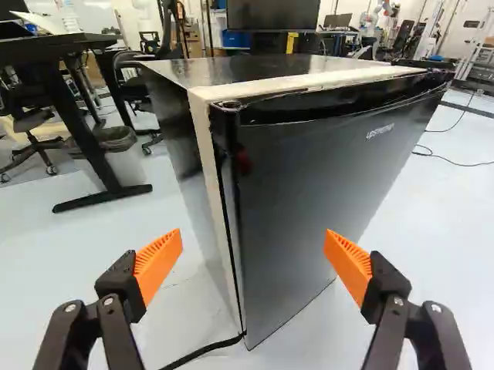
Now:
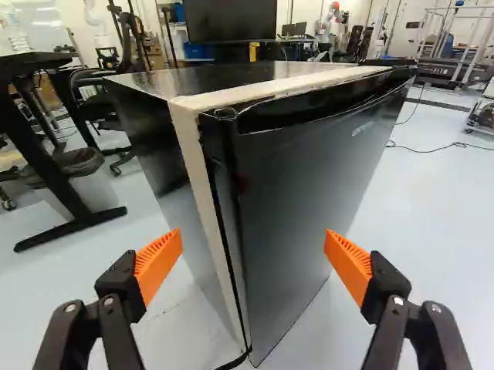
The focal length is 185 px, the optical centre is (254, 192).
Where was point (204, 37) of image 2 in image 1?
[243, 25]
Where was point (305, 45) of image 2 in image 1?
[347, 37]
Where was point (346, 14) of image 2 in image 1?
[397, 7]
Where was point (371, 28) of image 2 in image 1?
[424, 25]
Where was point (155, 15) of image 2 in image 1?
[198, 1]
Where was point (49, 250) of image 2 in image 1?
[82, 215]
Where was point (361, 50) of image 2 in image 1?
[409, 47]
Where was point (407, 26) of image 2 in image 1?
[465, 25]
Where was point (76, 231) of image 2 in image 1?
[107, 201]
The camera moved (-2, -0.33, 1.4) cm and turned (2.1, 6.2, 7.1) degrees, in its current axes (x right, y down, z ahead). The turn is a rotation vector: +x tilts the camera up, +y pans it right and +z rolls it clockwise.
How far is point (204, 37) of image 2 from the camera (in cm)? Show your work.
Same point in image 1: (243, 25)
Lens distortion: small
Without the rotation = (243, 25) rotated by (-2.1, -6.2, -7.1) degrees = (203, 38)
Disparity in x = 203 - 204 = -1 px, too small to triangulate
Depth: about 343.6 cm
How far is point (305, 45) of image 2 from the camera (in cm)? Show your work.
Same point in image 1: (347, 37)
Lens distortion: small
Without the rotation = (347, 37) rotated by (-2.1, -6.2, -7.1) degrees = (303, 46)
Disparity in x = 303 - 305 = -2 px, too small to triangulate
Depth: about 559.1 cm
